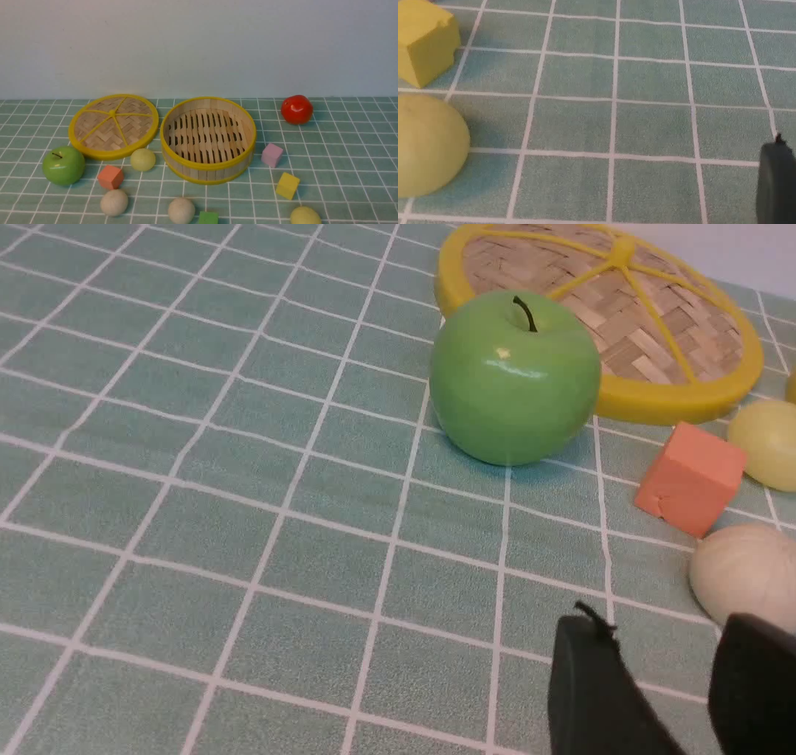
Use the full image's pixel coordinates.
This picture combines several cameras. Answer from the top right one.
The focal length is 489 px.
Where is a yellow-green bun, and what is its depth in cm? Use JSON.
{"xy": [406, 145], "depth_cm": 22.1}
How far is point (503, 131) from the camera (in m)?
0.276
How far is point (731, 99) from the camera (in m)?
0.310
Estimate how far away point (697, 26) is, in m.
0.360
